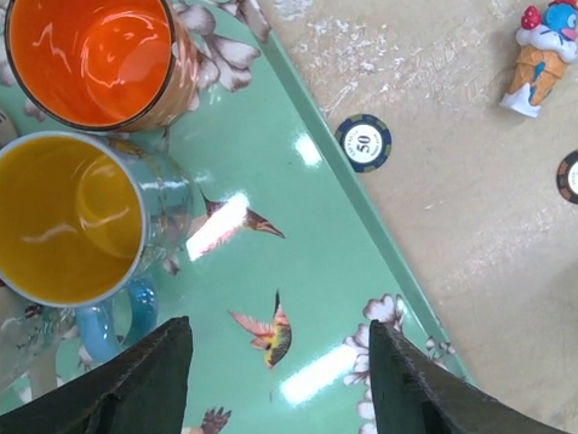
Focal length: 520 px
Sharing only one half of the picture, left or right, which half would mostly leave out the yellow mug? Right
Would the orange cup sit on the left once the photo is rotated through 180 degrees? No
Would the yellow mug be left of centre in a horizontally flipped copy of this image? No
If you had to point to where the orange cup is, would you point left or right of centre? Left
